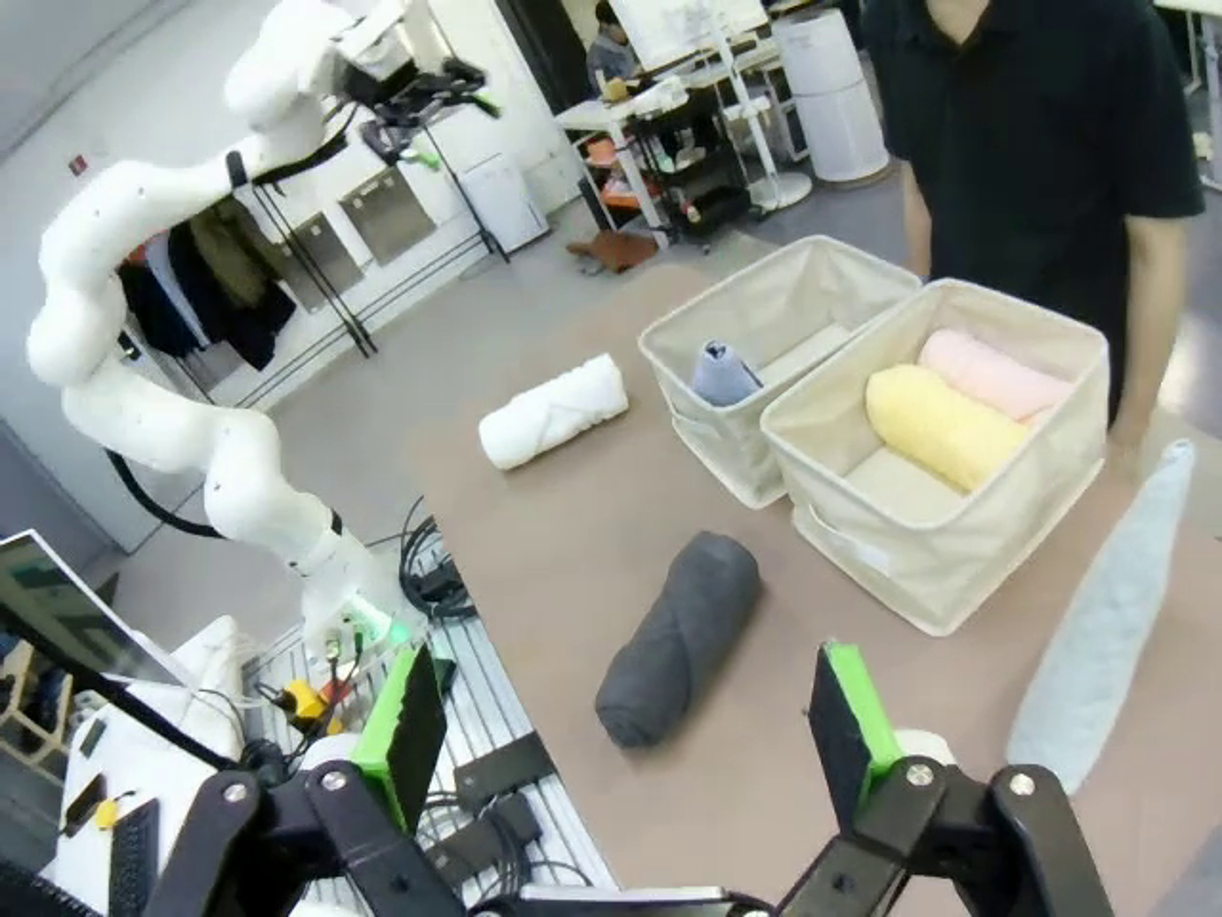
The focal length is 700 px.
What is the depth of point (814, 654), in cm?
59.0
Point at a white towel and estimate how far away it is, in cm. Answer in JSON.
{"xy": [587, 396], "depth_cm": 92.7}
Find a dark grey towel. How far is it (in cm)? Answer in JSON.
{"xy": [684, 639], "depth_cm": 57.8}
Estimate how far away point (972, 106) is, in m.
0.567
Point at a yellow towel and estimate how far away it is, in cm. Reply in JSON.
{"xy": [951, 434], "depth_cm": 60.1}
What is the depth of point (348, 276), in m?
3.991
